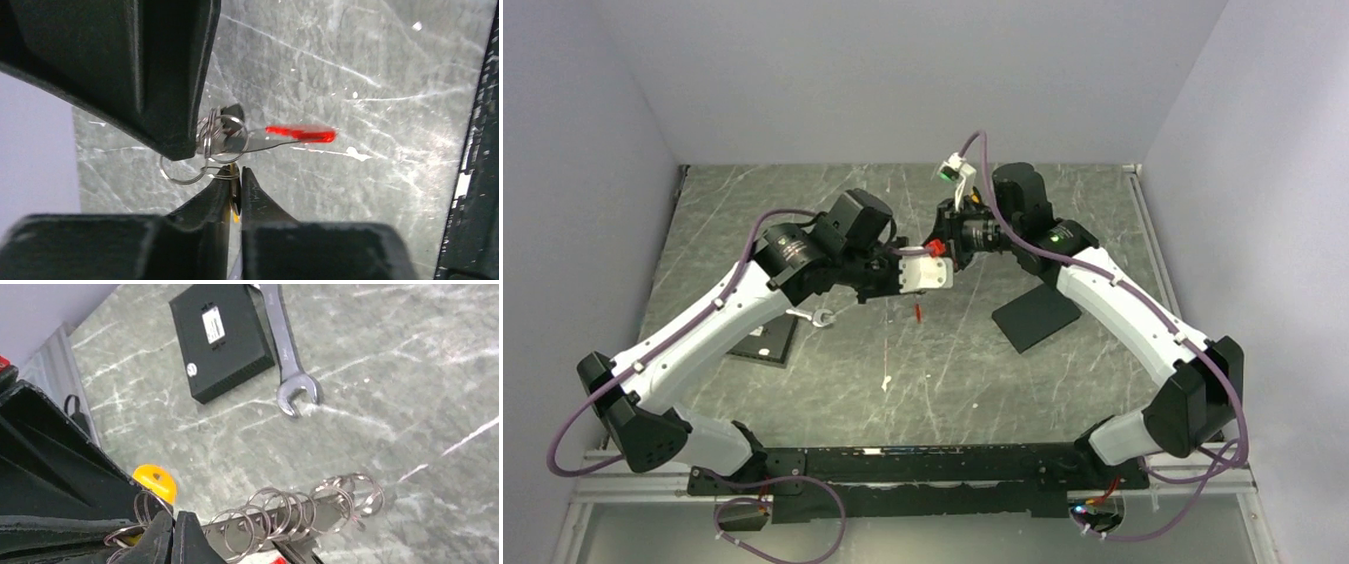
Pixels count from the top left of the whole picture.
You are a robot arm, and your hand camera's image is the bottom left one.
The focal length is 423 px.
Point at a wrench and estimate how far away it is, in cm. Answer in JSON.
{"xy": [281, 323], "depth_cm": 47.7}
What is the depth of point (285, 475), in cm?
43.2
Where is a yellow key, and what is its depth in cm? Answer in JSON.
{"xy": [153, 483], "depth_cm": 18.8}
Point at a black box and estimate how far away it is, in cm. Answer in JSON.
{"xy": [218, 328], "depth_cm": 50.2}
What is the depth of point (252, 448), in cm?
46.2
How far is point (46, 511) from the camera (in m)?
0.144
